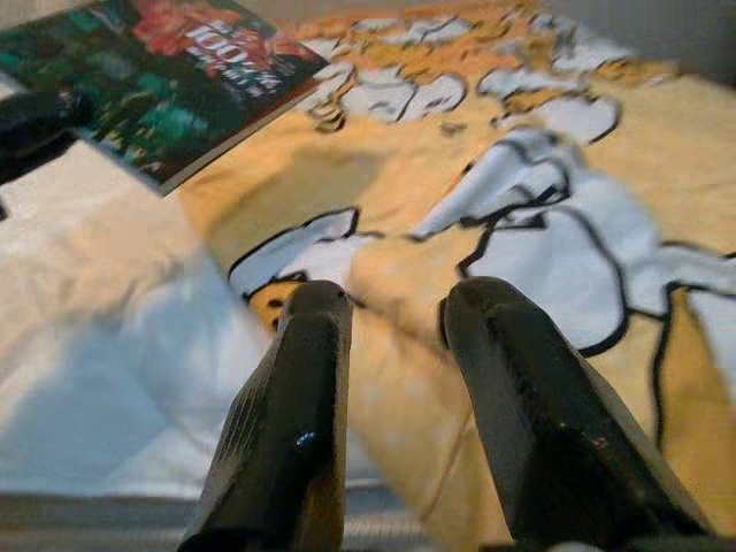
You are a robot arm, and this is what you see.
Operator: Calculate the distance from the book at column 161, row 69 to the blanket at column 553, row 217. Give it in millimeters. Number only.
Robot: 276
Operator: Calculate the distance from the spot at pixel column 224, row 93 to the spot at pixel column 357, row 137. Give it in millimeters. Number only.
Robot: 200
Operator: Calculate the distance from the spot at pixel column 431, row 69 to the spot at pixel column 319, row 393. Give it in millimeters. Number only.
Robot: 756
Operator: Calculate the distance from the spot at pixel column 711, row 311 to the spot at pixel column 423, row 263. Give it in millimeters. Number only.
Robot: 170
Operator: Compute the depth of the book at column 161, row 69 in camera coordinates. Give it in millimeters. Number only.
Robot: 311
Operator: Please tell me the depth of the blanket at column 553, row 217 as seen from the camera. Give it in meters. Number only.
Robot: 0.291
